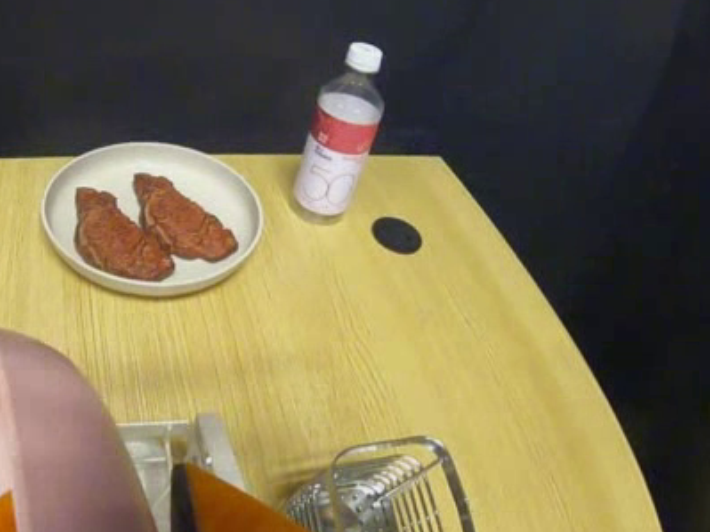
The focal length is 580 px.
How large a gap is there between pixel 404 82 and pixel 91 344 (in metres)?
0.498

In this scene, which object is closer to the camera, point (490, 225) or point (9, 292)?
point (9, 292)

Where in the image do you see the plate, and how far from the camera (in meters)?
(59, 497), 0.083 meters

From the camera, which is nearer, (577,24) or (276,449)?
(276,449)

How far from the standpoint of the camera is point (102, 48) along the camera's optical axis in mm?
502

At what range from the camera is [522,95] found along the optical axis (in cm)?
74.1

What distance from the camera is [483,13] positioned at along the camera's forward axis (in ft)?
2.038

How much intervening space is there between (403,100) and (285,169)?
20.0 centimetres

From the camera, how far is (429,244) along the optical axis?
0.572 metres

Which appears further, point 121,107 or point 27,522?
point 121,107

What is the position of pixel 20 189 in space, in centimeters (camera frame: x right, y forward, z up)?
(-29.2, 44.9, 7.9)

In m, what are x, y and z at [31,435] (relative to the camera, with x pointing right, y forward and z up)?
(-0.056, 0.091, -0.037)

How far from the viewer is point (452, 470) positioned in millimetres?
284

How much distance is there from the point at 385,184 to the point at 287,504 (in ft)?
1.340

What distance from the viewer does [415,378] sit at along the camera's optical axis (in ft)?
1.436

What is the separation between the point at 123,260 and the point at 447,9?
1.568 feet

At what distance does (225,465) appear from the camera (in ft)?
0.767

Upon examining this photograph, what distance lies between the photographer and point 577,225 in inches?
39.49
